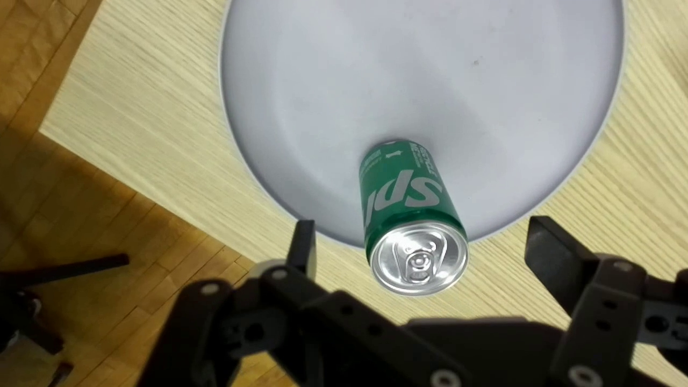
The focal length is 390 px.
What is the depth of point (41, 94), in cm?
97.8
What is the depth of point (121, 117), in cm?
28.2
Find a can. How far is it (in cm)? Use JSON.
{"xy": [406, 187], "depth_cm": 22.4}
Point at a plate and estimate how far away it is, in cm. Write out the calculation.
Position in the image: (322, 59)
Edge pixels: (228, 123), (603, 123)
Size in the image = 603 - 228 = 375 px
Physical size ≈ 26.2 cm
Distance from the camera = focal length * physical size / size in the image = 390 * 26.2 / 375 = 27.2 cm
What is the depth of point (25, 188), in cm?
109.8
